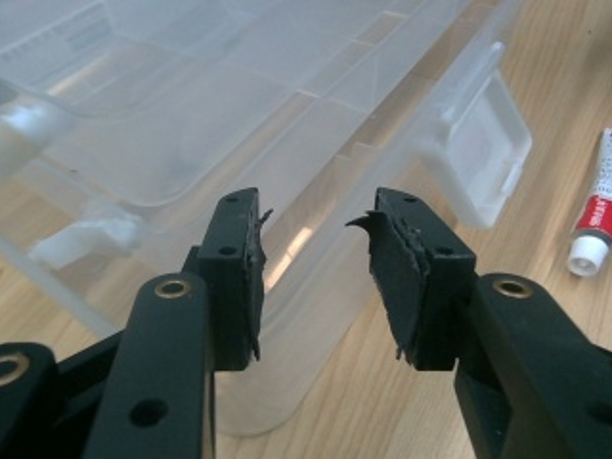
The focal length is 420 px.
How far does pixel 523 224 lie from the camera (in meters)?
0.247

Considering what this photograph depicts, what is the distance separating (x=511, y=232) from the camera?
0.800 ft

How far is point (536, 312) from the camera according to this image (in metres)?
0.069

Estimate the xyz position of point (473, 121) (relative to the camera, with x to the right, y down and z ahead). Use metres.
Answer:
(0.072, -0.046, 0.181)

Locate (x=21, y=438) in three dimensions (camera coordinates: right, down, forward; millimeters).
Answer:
(-35, 26, 49)

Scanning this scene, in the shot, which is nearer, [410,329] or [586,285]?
[410,329]

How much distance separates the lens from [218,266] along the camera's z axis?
79 millimetres

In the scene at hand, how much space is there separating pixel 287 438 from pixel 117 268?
0.453 ft

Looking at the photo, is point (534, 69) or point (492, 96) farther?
point (534, 69)

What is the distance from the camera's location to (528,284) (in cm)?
7.7

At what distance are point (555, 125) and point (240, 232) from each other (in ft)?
0.972

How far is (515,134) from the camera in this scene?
20.8cm

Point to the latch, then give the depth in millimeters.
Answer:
(479, 144), 185 millimeters

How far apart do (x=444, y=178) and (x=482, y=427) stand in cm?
11.9

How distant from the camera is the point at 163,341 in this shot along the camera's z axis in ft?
0.203

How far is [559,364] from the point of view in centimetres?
5.8

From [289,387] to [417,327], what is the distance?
127 millimetres
